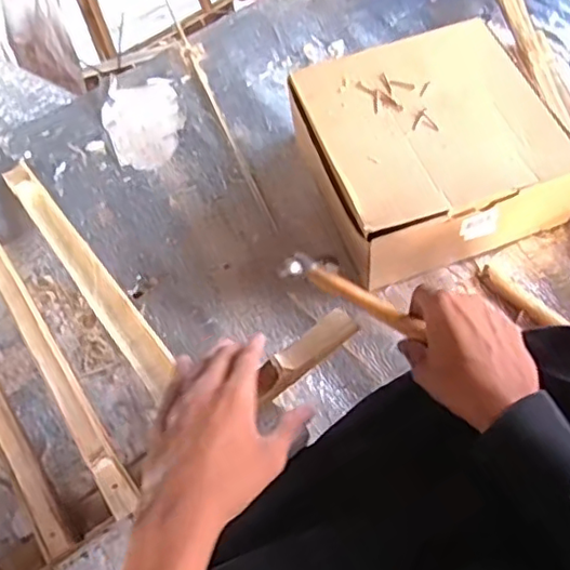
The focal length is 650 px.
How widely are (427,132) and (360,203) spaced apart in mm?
126

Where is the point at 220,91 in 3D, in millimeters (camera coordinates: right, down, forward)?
(-87, -266, 891)

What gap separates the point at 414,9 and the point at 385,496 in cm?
72.7

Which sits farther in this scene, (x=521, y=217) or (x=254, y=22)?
(x=254, y=22)

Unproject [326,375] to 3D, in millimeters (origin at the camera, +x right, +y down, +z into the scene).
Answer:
(45, 96, 683)

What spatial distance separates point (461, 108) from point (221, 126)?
1.052 feet

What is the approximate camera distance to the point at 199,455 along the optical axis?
45.8cm

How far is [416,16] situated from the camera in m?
0.92

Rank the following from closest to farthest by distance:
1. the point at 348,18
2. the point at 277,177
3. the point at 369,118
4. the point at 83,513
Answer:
the point at 83,513 → the point at 369,118 → the point at 277,177 → the point at 348,18

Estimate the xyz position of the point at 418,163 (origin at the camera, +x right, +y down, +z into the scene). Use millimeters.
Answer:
(141, -128, 671)

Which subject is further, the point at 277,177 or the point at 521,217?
the point at 277,177

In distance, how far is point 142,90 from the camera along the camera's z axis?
35.81 inches

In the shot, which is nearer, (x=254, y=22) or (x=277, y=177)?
(x=277, y=177)

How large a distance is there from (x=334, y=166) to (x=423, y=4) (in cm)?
40.7

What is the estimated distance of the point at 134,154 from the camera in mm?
861

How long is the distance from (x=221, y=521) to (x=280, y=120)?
553mm

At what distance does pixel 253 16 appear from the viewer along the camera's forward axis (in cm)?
95.5

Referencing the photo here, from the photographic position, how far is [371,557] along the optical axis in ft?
1.45

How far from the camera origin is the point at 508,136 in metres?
0.68

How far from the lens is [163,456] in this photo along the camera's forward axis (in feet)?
1.56

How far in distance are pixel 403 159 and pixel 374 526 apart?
0.38 metres

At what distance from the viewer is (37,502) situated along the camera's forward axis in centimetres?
54.6

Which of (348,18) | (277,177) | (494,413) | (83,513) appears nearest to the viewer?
(494,413)
